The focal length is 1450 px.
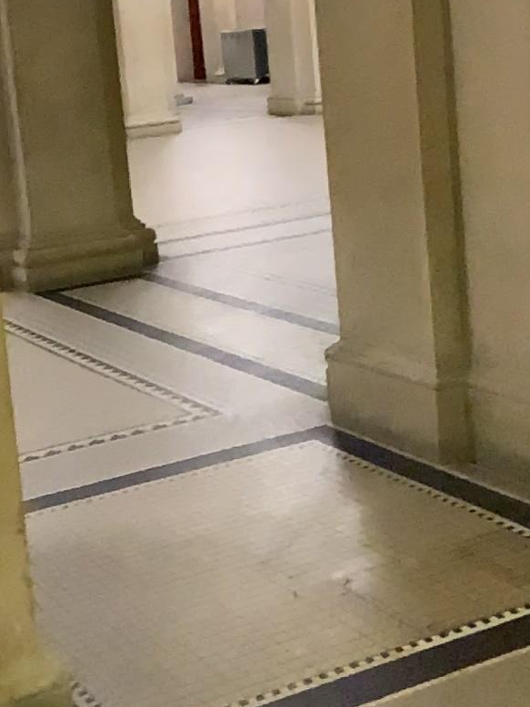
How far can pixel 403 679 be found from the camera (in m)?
3.10

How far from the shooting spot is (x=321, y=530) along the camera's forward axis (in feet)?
13.1

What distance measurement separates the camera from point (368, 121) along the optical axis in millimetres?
4386

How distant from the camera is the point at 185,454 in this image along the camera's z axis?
4.63 metres

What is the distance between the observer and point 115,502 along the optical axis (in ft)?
14.0

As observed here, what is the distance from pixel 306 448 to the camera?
4.68m

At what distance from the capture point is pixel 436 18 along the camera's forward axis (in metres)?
4.26

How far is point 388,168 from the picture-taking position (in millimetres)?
4396

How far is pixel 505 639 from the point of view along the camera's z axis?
128 inches
